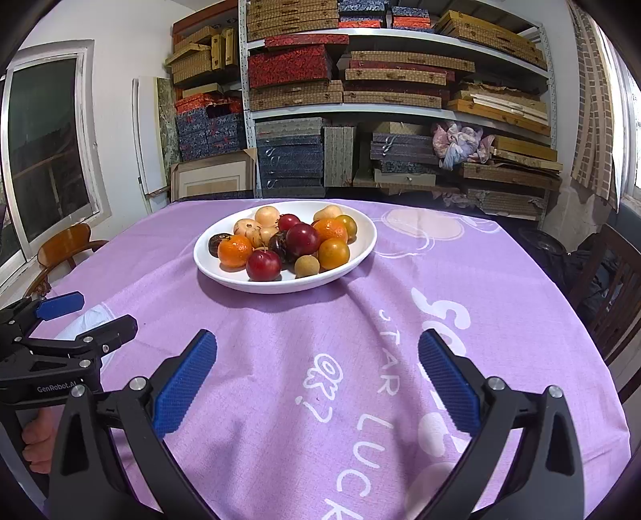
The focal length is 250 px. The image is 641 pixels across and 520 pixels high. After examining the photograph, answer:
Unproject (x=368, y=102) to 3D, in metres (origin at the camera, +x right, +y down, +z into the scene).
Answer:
(0.269, -0.846, 1.075)

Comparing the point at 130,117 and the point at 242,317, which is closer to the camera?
the point at 242,317

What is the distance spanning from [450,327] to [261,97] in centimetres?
143.9

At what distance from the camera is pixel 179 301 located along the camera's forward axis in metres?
0.272

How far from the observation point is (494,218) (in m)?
1.112

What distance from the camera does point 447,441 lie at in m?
0.111

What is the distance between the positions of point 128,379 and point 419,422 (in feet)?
0.852

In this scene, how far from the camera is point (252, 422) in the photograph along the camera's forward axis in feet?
0.483

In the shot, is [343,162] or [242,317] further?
[343,162]

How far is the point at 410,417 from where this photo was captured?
14.0 cm

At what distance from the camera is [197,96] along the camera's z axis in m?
1.263

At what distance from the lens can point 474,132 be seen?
1003mm

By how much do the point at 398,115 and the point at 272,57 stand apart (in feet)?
2.541

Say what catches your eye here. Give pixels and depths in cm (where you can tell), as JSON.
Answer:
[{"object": "white oval plate", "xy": [224, 274]}, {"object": "orange mandarin", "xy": [235, 250], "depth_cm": 30.0}]

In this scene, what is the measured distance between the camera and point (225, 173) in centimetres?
133.8

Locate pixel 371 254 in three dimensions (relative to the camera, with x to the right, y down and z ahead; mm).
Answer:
(73, -12, 327)

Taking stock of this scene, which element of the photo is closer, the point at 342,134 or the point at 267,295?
the point at 267,295

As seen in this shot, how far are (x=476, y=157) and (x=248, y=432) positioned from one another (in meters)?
1.409
